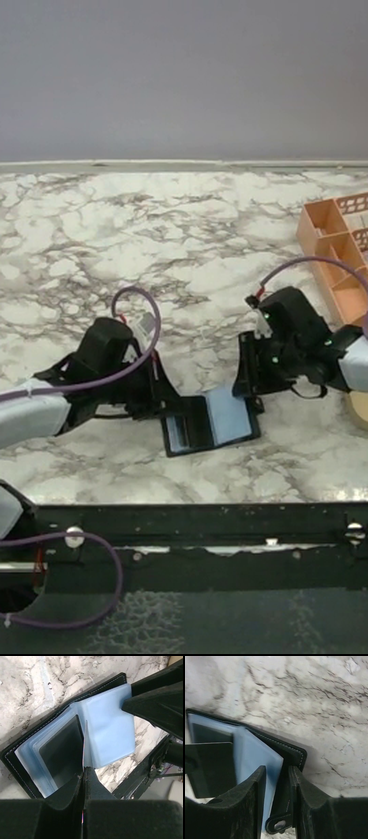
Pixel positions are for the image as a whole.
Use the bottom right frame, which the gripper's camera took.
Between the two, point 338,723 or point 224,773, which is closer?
point 338,723

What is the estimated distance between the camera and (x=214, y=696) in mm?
189

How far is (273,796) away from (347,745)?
85 mm

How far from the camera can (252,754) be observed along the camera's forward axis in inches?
6.80

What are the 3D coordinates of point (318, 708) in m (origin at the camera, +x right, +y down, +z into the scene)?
(0.036, -0.034, 0.141)

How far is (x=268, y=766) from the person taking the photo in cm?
15.8

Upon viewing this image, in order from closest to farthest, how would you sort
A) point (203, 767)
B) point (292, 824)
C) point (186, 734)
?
1. point (292, 824)
2. point (203, 767)
3. point (186, 734)

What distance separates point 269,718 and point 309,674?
5.6 cm

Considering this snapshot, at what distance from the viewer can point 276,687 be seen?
0.498 ft

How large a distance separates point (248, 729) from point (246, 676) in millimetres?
52

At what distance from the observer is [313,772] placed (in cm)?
16.5

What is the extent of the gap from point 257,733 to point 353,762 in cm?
9.7

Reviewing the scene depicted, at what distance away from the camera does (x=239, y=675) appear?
6.50 inches

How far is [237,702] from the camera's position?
0.178m

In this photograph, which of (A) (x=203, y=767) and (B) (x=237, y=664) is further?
(A) (x=203, y=767)

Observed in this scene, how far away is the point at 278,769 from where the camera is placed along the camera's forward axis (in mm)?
149

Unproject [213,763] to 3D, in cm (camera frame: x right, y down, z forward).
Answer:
(-7.0, 1.7, 18.9)
